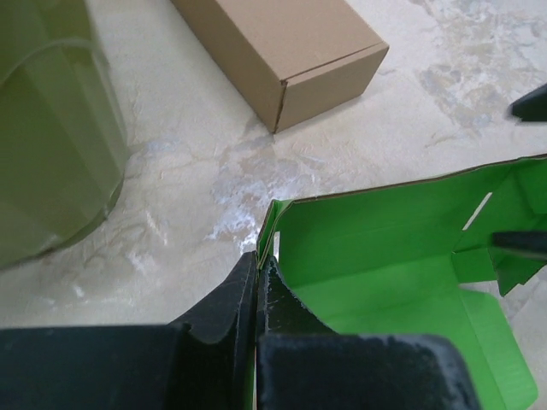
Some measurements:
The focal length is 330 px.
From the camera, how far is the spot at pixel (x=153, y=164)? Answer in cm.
22.7 centimeters.

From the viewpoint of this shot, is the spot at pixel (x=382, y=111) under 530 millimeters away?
Yes.

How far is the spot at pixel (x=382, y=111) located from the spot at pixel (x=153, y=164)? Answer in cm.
18.7 centimeters.

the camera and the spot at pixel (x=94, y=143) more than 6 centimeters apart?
Yes.

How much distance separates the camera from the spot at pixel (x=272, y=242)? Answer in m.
0.138 meters.

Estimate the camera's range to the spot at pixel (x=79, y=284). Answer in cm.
18.9 centimeters.

